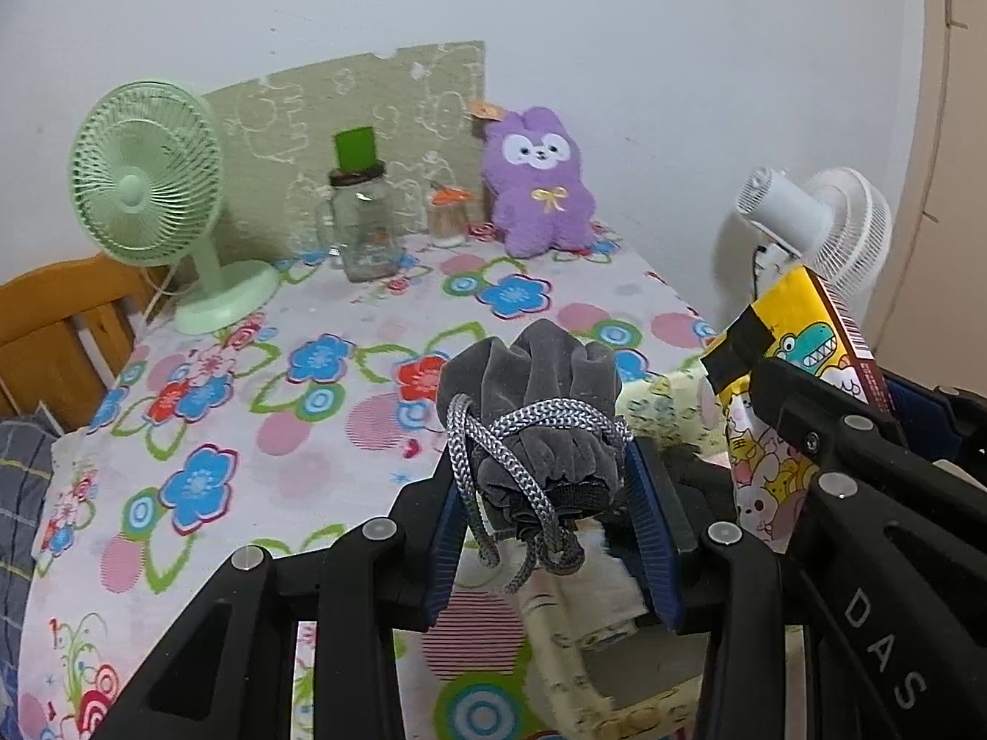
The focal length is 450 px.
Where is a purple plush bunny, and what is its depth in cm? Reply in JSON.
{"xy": [540, 190], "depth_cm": 56.2}
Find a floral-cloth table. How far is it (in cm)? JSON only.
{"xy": [250, 403], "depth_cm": 35.8}
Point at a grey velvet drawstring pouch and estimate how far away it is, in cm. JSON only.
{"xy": [536, 403], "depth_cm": 10.7}
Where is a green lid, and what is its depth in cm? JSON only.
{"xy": [355, 149], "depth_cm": 46.6}
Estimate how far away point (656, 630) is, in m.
0.198
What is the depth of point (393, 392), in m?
0.376
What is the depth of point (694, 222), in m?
0.814
